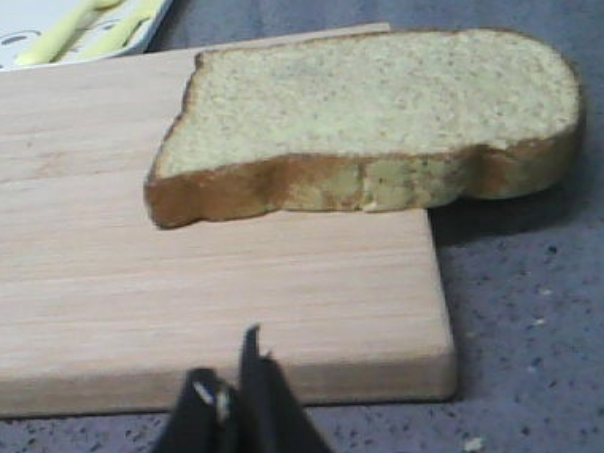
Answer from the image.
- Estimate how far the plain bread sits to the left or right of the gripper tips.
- right 4.8 centimeters
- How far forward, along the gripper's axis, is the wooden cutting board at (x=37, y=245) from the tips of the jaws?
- roughly 14.6 centimeters
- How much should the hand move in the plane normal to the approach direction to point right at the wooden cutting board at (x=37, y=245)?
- left 6.6 centimeters and down 3.4 centimeters
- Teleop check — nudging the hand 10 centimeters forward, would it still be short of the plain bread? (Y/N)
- Y
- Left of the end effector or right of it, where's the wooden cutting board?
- left
